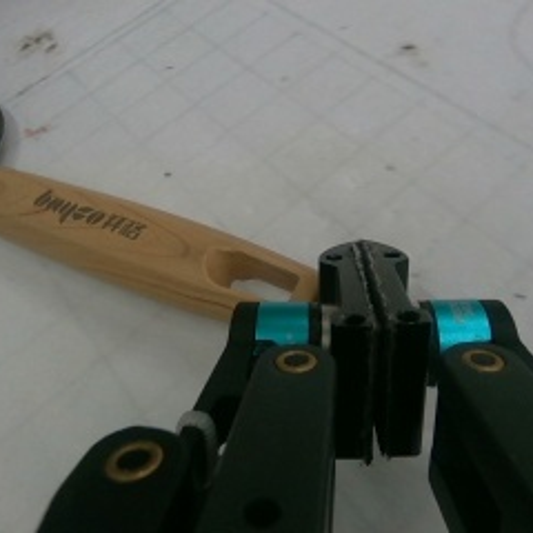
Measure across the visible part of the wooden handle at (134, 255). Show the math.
Real size ~ 2.1 cm
Edges: (124, 285), (150, 210)
Size in the image = sqrt((150 - 124)**2 + (285 - 210)**2) = 79 px
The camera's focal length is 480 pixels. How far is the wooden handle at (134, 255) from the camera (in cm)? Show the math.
Distance from the camera = focal length * real size / size in the image = 480 * 2.1 / 79 = 12.8 cm
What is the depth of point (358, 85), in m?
0.160
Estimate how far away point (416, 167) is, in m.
0.140
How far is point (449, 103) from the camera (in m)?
0.150
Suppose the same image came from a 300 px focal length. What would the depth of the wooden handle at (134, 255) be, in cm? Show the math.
Distance from the camera = focal length * real size / size in the image = 300 * 2.1 / 79 = 8.0 cm
